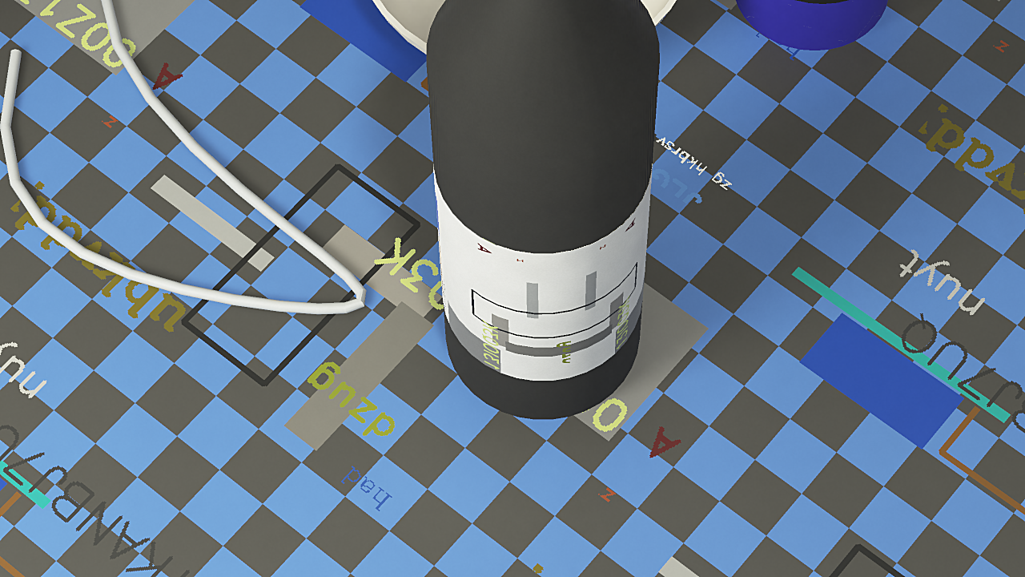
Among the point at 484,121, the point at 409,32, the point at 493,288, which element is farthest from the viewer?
the point at 409,32

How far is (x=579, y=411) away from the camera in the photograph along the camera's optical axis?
1194 millimetres

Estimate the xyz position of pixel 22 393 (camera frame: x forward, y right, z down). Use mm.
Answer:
(1202, -219, 47)

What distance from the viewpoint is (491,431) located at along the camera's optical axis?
46.91 inches

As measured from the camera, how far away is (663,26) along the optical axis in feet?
4.23

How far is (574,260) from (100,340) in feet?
0.86

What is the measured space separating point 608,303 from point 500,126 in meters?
0.15

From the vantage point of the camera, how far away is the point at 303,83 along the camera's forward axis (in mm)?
1277

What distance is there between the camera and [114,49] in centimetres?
128.3

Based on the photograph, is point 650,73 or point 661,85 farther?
point 661,85

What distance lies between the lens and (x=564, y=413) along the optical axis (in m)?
1.19

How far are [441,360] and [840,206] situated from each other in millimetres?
200

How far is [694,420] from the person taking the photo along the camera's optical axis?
46.97 inches

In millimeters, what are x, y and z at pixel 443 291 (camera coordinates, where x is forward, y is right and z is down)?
(1161, -30, 1)

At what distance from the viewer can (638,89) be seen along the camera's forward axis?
993mm

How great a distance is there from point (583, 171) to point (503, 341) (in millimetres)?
147

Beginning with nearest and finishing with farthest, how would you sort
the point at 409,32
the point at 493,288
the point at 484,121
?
the point at 484,121, the point at 493,288, the point at 409,32

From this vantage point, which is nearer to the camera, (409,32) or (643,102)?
(643,102)

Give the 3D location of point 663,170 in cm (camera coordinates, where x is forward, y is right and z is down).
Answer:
(125.3, 7.0, -5.5)

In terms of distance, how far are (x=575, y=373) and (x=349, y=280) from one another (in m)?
0.13

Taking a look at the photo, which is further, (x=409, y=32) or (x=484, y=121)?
(x=409, y=32)

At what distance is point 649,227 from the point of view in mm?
1239
